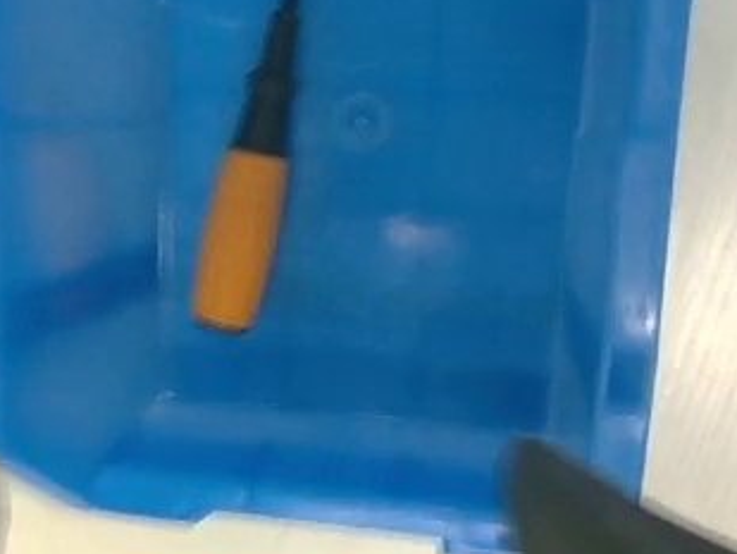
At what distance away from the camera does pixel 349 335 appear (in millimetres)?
328

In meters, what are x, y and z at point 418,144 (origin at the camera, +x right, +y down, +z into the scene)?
(0.014, -0.039, 0.317)

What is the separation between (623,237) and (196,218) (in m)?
0.16

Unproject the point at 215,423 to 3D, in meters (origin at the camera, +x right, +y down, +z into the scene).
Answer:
(-0.049, 0.047, 0.326)

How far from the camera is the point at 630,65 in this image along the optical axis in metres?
0.21

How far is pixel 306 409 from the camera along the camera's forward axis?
0.33 meters

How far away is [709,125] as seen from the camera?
308mm

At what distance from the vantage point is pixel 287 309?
330mm

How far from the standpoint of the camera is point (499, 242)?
0.32 metres

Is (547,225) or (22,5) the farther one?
(547,225)

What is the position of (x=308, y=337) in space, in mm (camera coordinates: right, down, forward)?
(-20, 20, 330)

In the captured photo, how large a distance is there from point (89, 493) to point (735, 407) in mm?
193

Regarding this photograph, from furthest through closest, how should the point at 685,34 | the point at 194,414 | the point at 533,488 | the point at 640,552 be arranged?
1. the point at 194,414
2. the point at 685,34
3. the point at 533,488
4. the point at 640,552

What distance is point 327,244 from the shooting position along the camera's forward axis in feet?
1.07

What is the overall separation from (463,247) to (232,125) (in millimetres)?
81

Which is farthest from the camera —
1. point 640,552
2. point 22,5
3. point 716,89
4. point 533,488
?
point 716,89

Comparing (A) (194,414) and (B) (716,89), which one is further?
(A) (194,414)

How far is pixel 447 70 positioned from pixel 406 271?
2.40 inches

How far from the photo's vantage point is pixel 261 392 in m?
0.34

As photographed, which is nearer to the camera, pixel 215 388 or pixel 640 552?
pixel 640 552

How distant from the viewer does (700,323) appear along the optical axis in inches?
12.43

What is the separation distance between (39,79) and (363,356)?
0.447 ft

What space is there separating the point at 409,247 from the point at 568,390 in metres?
0.07
